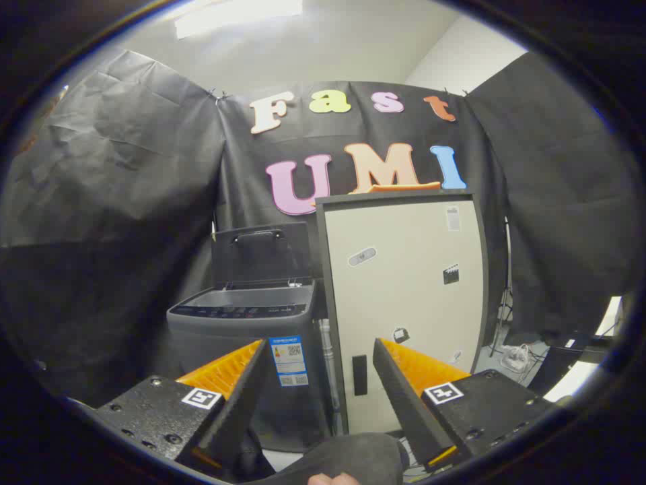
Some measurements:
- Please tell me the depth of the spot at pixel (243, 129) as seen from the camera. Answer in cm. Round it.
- 93 centimeters
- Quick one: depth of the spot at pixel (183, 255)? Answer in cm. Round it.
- 68 centimeters
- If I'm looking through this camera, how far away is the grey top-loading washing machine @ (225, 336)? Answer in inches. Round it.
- 15 inches
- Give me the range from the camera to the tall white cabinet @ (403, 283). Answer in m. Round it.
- 0.39 meters
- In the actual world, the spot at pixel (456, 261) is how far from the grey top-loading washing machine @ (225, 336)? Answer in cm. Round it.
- 50 centimeters
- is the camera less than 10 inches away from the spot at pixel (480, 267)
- nope
